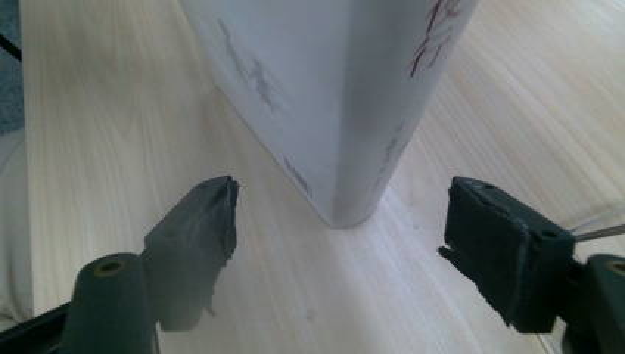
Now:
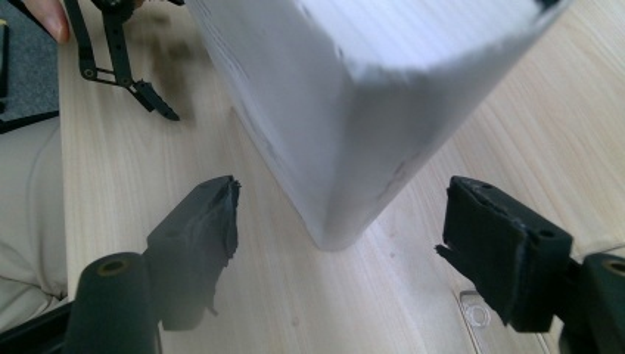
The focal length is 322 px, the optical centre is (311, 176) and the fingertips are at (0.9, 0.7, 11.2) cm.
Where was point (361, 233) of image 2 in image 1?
[376, 206]
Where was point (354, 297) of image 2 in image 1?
[378, 278]
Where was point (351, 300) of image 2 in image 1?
[374, 282]
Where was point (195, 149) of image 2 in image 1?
[178, 133]
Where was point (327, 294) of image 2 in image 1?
[346, 278]
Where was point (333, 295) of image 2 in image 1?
[353, 279]
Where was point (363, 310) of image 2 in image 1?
[390, 293]
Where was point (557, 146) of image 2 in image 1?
[580, 92]
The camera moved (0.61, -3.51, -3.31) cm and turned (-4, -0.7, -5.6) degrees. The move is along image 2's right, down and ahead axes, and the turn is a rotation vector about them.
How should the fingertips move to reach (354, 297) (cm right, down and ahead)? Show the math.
Same point in image 1: (378, 278)
Lens distortion: small
Corrected for the turn = (378, 278) rotated by (4, 0.7, 5.6) degrees = (372, 260)
Disparity in y = 260 - 297 = -37 px
Pixels from centre = 260 - 176 = 84 px
Depth = (focal length * move down - pixels from centre * move ahead) / disparity = (322 * (-3.51) - 84 * (-3.31)) / (-37) = (-1130.22 - (-278.04)) / (-37) = -852.18 / (-37) = 23.0 cm
Right of the camera = (x - centre x) * depth / focal length = (354 - 311) * 23.0 / 322 = 3.1 cm
Down from the camera = (y - centre y) * depth / focal length = (297 - 176) * 23.0 / 322 = 8.6 cm
Offset = (right, down, depth) - fingertips = (3.1, 8.6, 23.0) - (0.9, 0.7, 11.2) = (2.2, 7.9, 11.8) cm
Would closing now pinch that exact spot? no
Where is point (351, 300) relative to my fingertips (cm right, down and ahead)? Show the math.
Same point in image 1: (374, 282)
Lens distortion: small
Corrected for the turn = (374, 282) rotated by (4, 0.7, 5.6) degrees = (367, 264)
Disparity in y = 264 - 300 = -36 px
Pixels from centre = 264 - 176 = 88 px
Depth = (focal length * move down - pixels from centre * move ahead) / disparity = (322 * (-3.51) - 88 * (-3.31)) / (-36) = (-1130.22 - (-291.28)) / (-36) = -838.94 / (-36) = 23.3 cm
Right of the camera = (x - centre x) * depth / focal length = (351 - 311) * 23.3 / 322 = 2.9 cm
Down from the camera = (y - centre y) * depth / focal length = (300 - 176) * 23.3 / 322 = 9.0 cm
Offset = (right, down, depth) - fingertips = (2.9, 9.0, 23.3) - (0.9, 0.7, 11.2) = (2.0, 8.3, 12.1) cm
Would closing now pinch that exact spot? no
